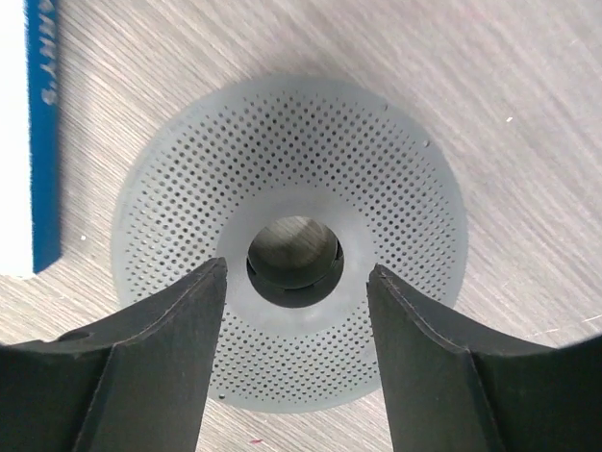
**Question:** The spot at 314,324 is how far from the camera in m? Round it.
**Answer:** 0.22

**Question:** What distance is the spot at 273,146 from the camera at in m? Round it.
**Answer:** 0.19

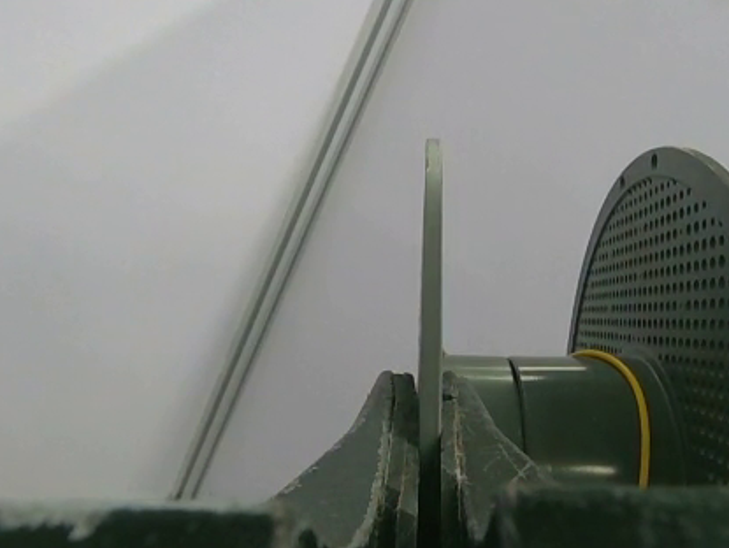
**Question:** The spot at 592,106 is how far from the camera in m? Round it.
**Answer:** 0.75

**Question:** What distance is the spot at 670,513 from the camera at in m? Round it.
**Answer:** 0.03

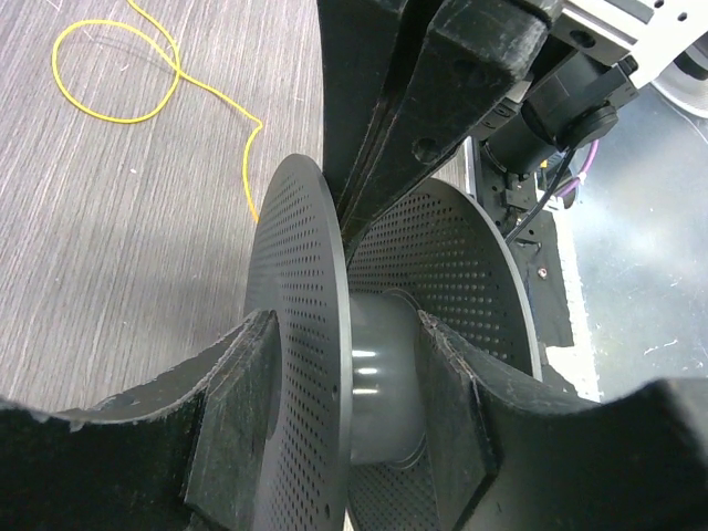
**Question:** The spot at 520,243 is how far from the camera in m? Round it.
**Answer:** 0.43

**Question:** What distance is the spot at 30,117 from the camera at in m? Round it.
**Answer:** 0.30

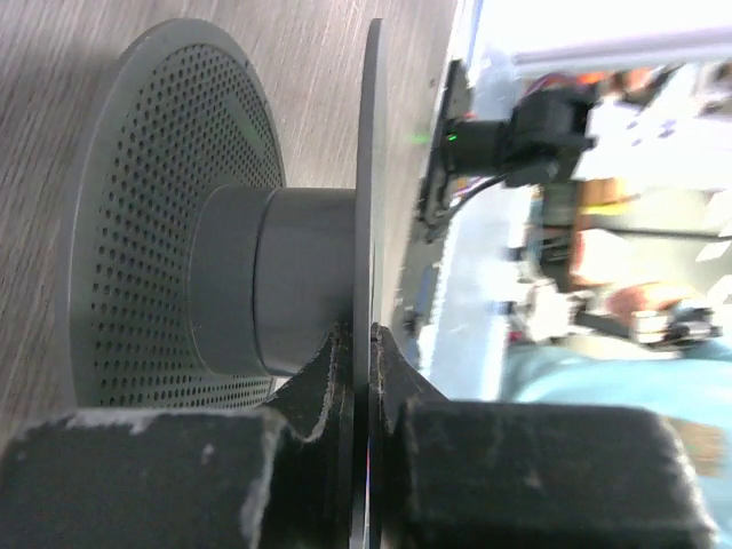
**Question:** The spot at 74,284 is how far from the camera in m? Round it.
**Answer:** 0.11

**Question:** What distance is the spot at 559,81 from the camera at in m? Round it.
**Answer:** 0.79

